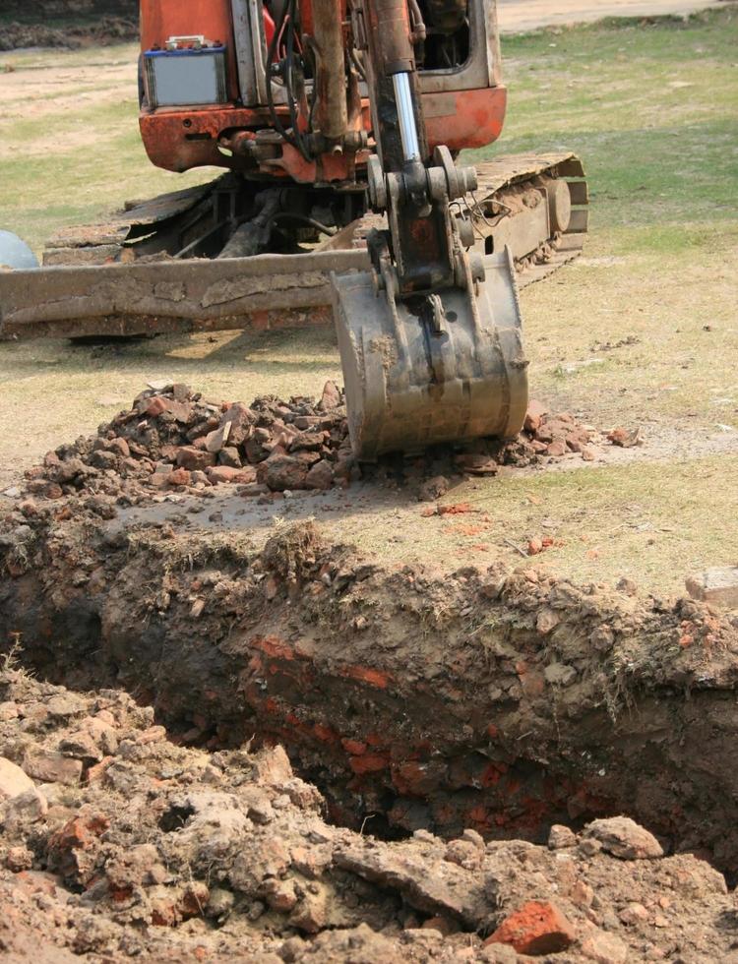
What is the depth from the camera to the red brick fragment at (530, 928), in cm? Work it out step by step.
Opposite edges: (486, 940), (575, 939)
True size across the line of sight ≈ 22.5 cm
Apparent size = √((575 - 486)² + (940 - 939)²) = 89 px
Focal length ≈ 2930 px
Distance from the camera = focal length × true size / apparent size = 2930 × 22.5 / 89 = 740.7 cm
